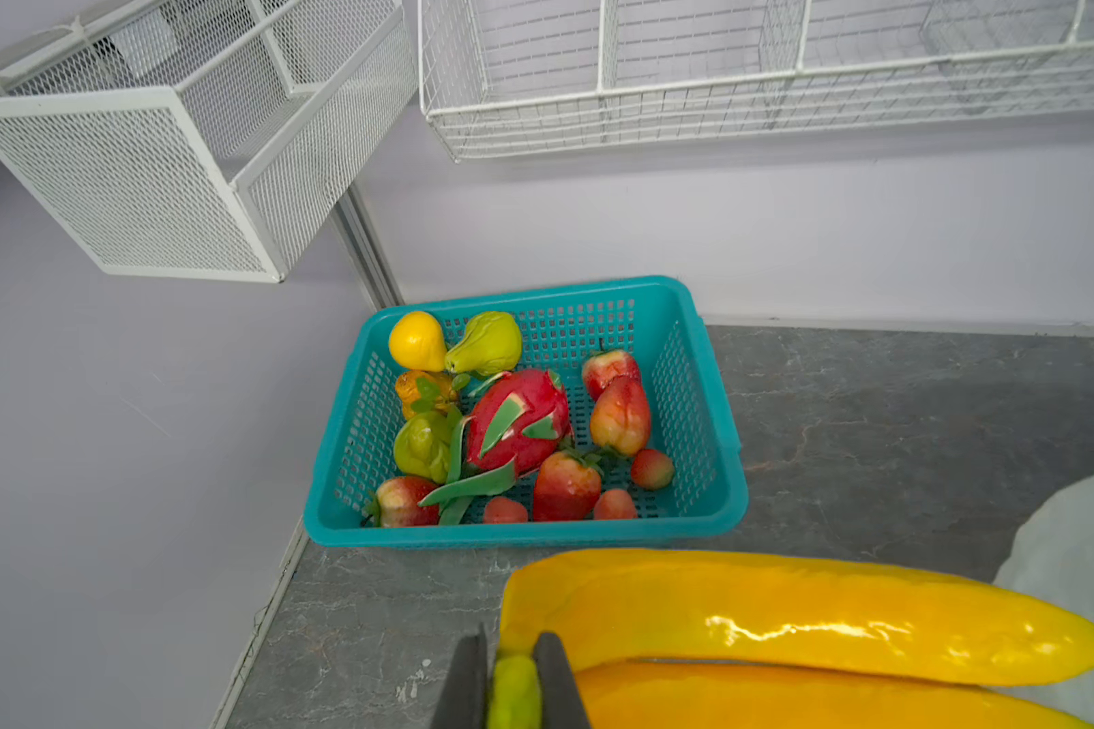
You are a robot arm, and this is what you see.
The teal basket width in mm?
About 355 millimetres across.

